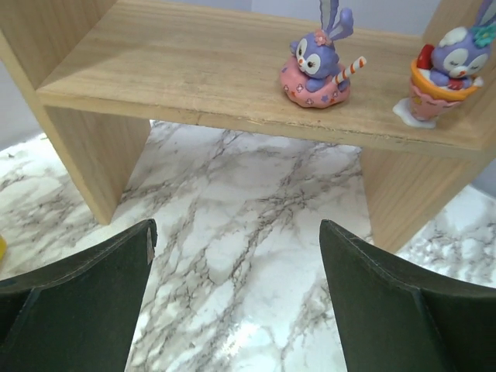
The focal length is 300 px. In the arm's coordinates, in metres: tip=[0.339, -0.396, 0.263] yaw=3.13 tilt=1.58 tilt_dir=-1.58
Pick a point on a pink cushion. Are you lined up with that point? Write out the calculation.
Pink cushion: at (293, 79)
Where the gripper would land if lowered vertically: (225, 348)
Gap right in the image ≈ 0.041 m
Gap up in the image ≈ 0.143 m
Image right, in the arm's axes = (cos(yaw), sin(yaw)) = (cos(3.13), sin(3.13)) = (-1.000, 0.012)
Image up, in the arm's axes = (-sin(yaw), cos(yaw)) = (-0.012, -1.000)
Move = gap right · image right + gap up · image up = 0.041 · (-1.000, 0.012) + 0.143 · (-0.012, -1.000) = (-0.043, -0.143) m
New position = tip + move = (0.339, -0.396) + (-0.043, -0.143) = (0.296, -0.539) m
Length of the move = √((-0.043)² + (-0.143)²) = 0.149 m
Lined up (within 0.02 m)? 0.149 ≥ 0.02, so no
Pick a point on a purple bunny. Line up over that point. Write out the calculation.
Purple bunny: at (315, 54)
Where the gripper would land if lowered vertically: (225, 348)
Gap right in the image ≈ 0.052 m
Gap up in the image ≈ 0.138 m
Image right, in the arm's axes = (cos(yaw), sin(yaw)) = (cos(3.13), sin(3.13)) = (-1.000, 0.012)
Image up, in the arm's axes = (-sin(yaw), cos(yaw)) = (-0.012, -1.000)
Move = gap right · image right + gap up · image up = 0.052 · (-1.000, 0.012) + 0.138 · (-0.012, -1.000) = (-0.054, -0.137) m
New position = tip + move = (0.339, -0.396) + (-0.054, -0.137) = (0.285, -0.533) m
Length of the move = √((-0.054)² + (-0.137)²) = 0.147 m
Already lined up (within 0.02 m)? 0.147 ≥ 0.02, so no
